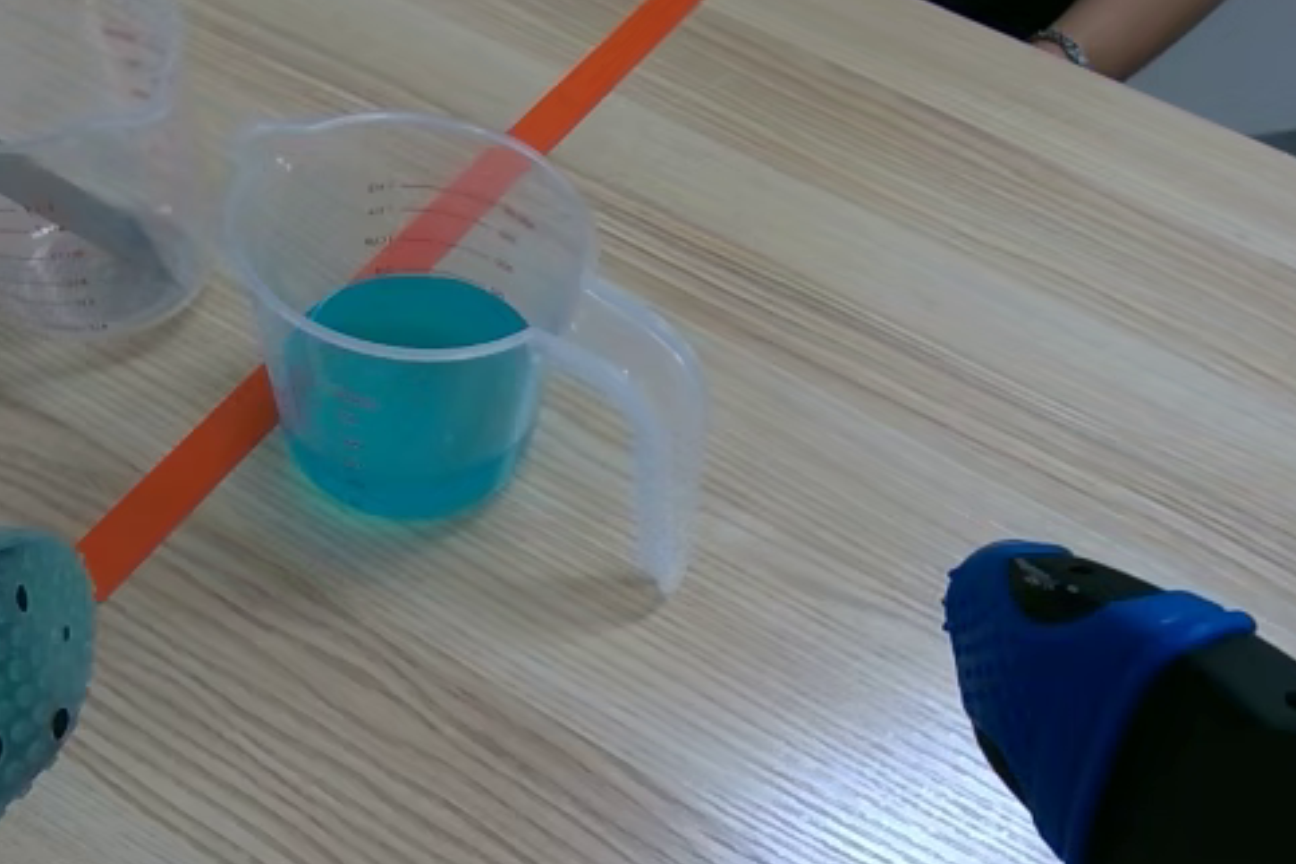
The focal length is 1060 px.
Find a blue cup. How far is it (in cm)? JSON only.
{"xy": [417, 317], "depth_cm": 32.6}
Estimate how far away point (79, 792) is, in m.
0.277
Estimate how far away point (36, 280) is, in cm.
30.9
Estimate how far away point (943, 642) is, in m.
0.327
